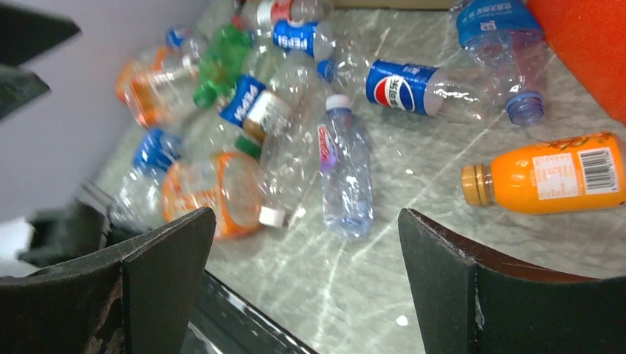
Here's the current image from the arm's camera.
Question for the scene: gripper goes 20 centimetres ahead in its facing direction — is the small orange juice bottle near column 554, row 179 still beyond it? Return a boolean. Answer: false
How far laterally do the gripper fingers have to travel to be aligned with the Pepsi bottle near column 402, row 86? Measure in centimetres. Reply in plain English. Answer: About 9.8 centimetres to the right, I think.
What's the z-distance of the Pepsi bottle near column 402, row 86 from the camera? Measure in centimetres. Reply in plain English. Answer: 35.3 centimetres from the camera.
Please report the left/right offset of the small orange juice bottle near column 554, row 179 from the gripper. Measure in centimetres. Reply in plain English. Answer: Approximately 19.4 centimetres to the right.
